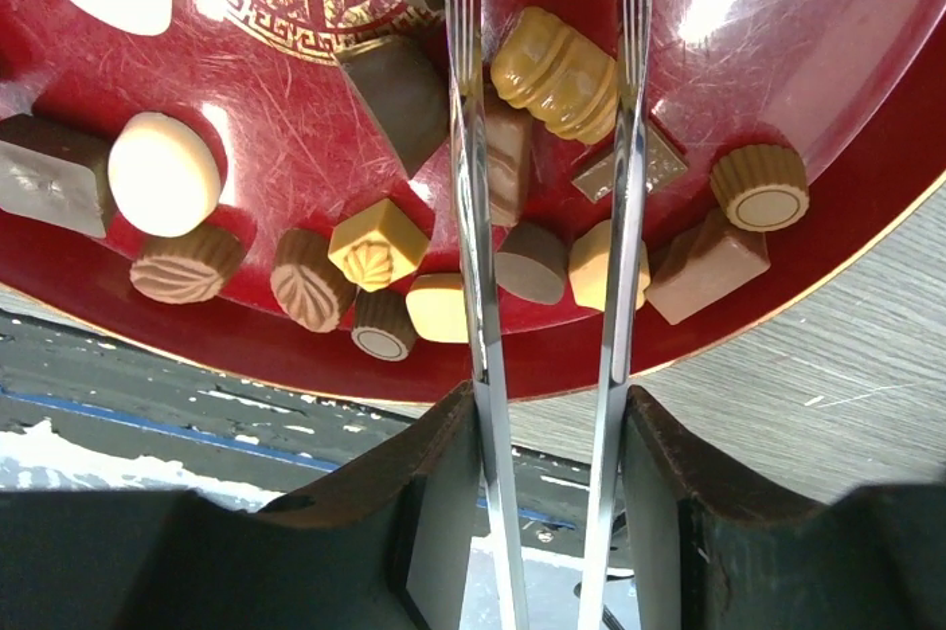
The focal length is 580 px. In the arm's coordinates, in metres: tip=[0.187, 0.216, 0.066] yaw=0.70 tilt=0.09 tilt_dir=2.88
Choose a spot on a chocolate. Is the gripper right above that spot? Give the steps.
Chocolate: at (54, 192)
Where the gripper would land: (556, 292)
Gap right in the image: about -0.137 m
Gap up in the image: about 0.031 m
Image right, in the arm's axes = (cos(yaw), sin(yaw)) = (cos(0.70), sin(0.70)) = (0.765, 0.644)
Image up, in the arm's axes = (-sin(yaw), cos(yaw)) = (-0.644, 0.765)
Move = gap right * image right + gap up * image up = -0.137 * (0.765, 0.644) + 0.031 * (-0.644, 0.765) = (-0.125, -0.065) m
Goal = tip + move = (0.187, 0.216) + (-0.125, -0.065) = (0.062, 0.151) m
Length of the move = sqrt((-0.125)^2 + (-0.065)^2) = 0.141 m
Lined up (within 0.02 m)? 0.141 >= 0.02, so no
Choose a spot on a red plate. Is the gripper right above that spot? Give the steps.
Red plate: at (778, 65)
Where the gripper would land: (556, 292)
Gap right in the image: about 0.053 m
Gap up in the image: about 0.063 m
Image right, in the arm's axes = (cos(yaw), sin(yaw)) = (cos(0.70), sin(0.70)) = (0.765, 0.644)
Image up, in the arm's axes = (-sin(yaw), cos(yaw)) = (-0.644, 0.765)
Move = gap right * image right + gap up * image up = 0.053 * (0.765, 0.644) + 0.063 * (-0.644, 0.765) = (0.000, 0.082) m
Goal = tip + move = (0.187, 0.216) + (0.000, 0.082) = (0.187, 0.298) m
Length of the move = sqrt(0.000^2 + 0.082^2) = 0.082 m
Lined up (within 0.02 m)? 0.082 >= 0.02, so no
